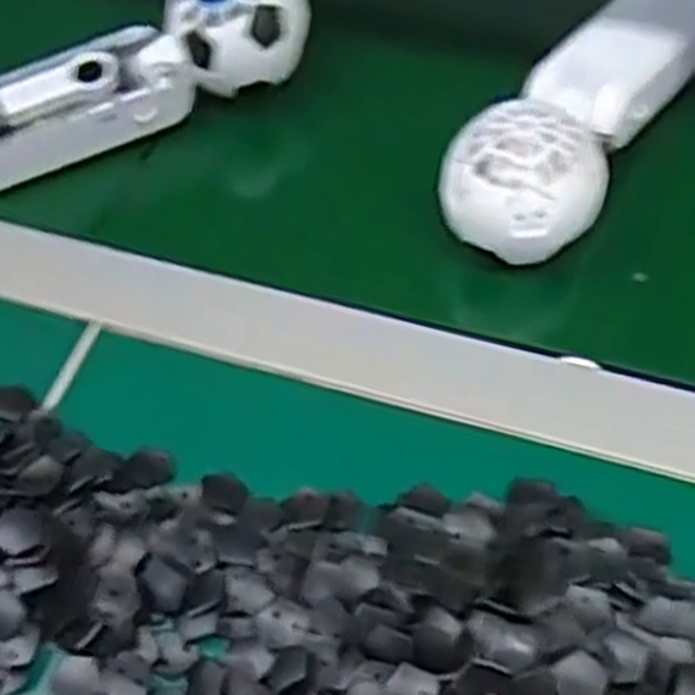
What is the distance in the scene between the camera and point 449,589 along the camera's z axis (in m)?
0.363

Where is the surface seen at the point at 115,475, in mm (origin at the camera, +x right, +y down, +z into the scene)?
(-90, 50, 405)

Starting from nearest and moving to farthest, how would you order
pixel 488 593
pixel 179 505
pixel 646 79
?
pixel 488 593, pixel 179 505, pixel 646 79

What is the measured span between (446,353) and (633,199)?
0.511ft

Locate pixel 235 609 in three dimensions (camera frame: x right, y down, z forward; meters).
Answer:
(-0.040, 0.093, 0.368)

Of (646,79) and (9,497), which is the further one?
(646,79)

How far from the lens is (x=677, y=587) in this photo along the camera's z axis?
1.211 ft

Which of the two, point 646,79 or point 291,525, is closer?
point 291,525

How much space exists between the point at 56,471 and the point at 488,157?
0.210 m

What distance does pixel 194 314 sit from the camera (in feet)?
1.901

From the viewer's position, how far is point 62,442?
1.362ft

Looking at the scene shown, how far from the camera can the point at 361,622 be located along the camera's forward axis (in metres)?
0.354

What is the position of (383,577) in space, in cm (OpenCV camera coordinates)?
(1.3, 8.1, 36.8)

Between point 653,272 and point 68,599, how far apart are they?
0.298 m

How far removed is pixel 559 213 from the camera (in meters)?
0.448

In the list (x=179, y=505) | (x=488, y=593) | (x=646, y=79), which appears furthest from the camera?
(x=646, y=79)

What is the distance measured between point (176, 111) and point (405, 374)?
19.0cm

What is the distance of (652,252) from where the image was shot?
50.3 cm

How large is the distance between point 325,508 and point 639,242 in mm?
203

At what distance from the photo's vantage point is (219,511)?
1.299ft

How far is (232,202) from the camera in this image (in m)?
0.577
